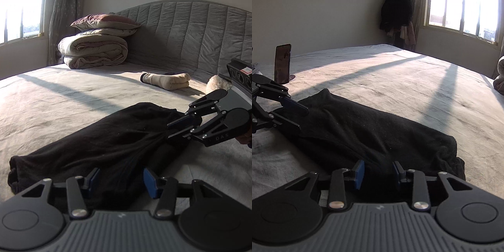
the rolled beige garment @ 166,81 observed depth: 573 millimetres.
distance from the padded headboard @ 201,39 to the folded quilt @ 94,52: 787 millimetres.
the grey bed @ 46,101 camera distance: 432 millimetres.
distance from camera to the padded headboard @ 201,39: 742 millimetres.
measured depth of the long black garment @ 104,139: 239 millimetres.
